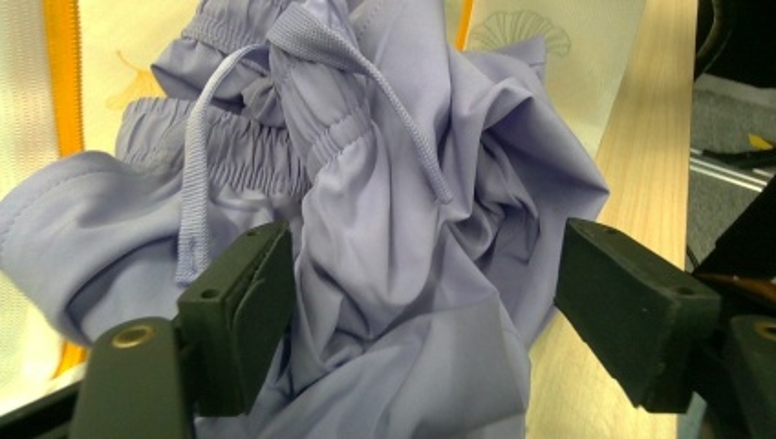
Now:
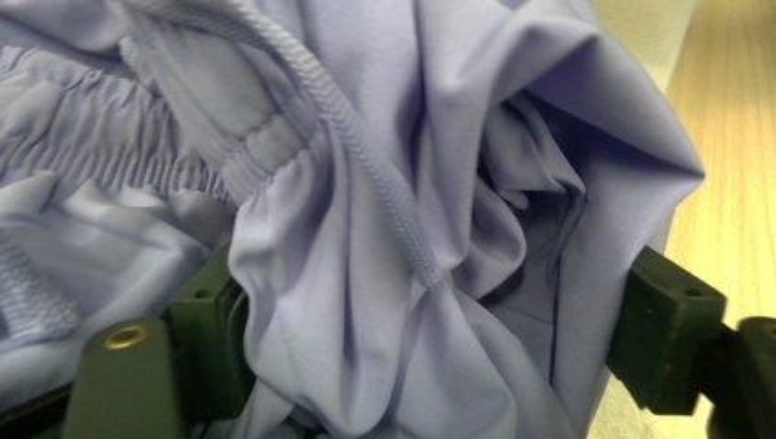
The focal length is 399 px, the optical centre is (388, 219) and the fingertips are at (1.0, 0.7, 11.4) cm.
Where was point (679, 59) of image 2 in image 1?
[609, 120]
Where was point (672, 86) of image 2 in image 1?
[604, 138]
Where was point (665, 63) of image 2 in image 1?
[599, 123]
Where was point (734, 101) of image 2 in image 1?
[651, 148]
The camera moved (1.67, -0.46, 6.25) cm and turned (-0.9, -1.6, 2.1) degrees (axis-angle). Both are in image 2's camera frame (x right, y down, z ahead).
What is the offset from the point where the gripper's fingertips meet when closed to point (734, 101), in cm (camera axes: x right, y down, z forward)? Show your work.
Match in image 1: (651, 148)
Lens distortion: small
Without the rotation = (651, 148) rotated by (0.9, 1.6, -2.1) degrees = (665, 130)
Disparity in x = 665 − 734 = -69 px
Pixels from centre = 665 − 388 = 277 px
Depth = (focal length × move right − pixels from centre × move ahead) / disparity = (399 × 1.67 − 277 × 6.25) / (-69) = (666.33 − 1731.25) / (-69) = -1064.92 / (-69) = 15.4 cm
Right of the camera ≈ 13.5 cm
Down from the camera ≈ -4.6 cm
Offset = (right, down, depth) − fingertips = (13.5, -4.6, 15.4) − (1.0, 0.7, 11.4) = (12.5, -5.3, 4.0) cm
Would closing now pinch that exact spot? no
